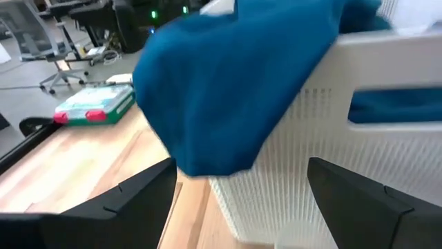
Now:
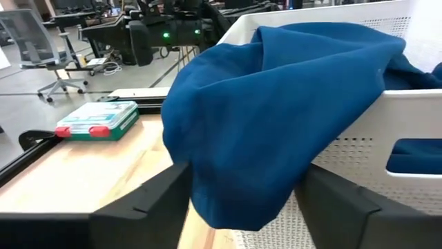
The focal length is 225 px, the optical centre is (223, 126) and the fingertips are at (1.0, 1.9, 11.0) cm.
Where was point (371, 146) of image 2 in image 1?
[331, 97]
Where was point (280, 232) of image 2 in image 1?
[258, 192]
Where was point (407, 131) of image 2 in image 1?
[363, 78]
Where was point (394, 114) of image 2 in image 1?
[350, 61]
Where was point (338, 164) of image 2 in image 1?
[302, 118]
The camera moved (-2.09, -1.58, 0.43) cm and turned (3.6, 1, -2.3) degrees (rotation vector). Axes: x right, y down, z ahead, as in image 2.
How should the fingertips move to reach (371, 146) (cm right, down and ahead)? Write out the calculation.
In image 1: (331, 97)
Lens distortion: small
With the camera's turn undone = (331, 97) rotated by (-3.6, -1, 2.3) degrees = (326, 116)
Parallax in x = 326 - 371 = -45 px
Pixels from centre = 326 - 223 = 103 px
Depth = (focal length * move right - pixels from centre * move ahead) / parallax = (225 * (-2.09) - 103 * 0.43) / (-45) = (-470.25 - 44.29) / (-45) = -514.54 / (-45) = 11.4 cm
Right of the camera = (x - centre x) * depth / focal length = (371 - 223) * 11.4 / 225 = 7.5 cm
Down from the camera = (y - centre y) * depth / focal length = (146 - 126) * 11.4 / 225 = 1.0 cm
Offset = (right, down, depth) - fingertips = (7.5, 1.0, 11.4) - (1.0, 1.9, 11.0) = (6.5, -0.9, 0.4) cm
Between the fingers? no
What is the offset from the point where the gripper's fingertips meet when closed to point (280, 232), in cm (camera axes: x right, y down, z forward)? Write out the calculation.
In image 1: (258, 192)
Lens distortion: small
With the camera's turn undone = (258, 192) rotated by (-3.6, -1, 2.3) degrees = (252, 209)
Parallax in x = 252 - 280 = -28 px
Pixels from centre = 252 - 223 = 29 px
Depth = (focal length * move right - pixels from centre * move ahead) / parallax = (225 * (-2.09) - 29 * 0.43) / (-28) = (-470.25 - 12.47) / (-28) = -482.72 / (-28) = 17.2 cm
Right of the camera = (x - centre x) * depth / focal length = (280 - 223) * 17.2 / 225 = 4.4 cm
Down from the camera = (y - centre y) * depth / focal length = (232 - 126) * 17.2 / 225 = 8.1 cm
Offset = (right, down, depth) - fingertips = (4.4, 8.1, 17.2) - (1.0, 1.9, 11.0) = (3.4, 6.2, 6.2) cm
Between the fingers? no
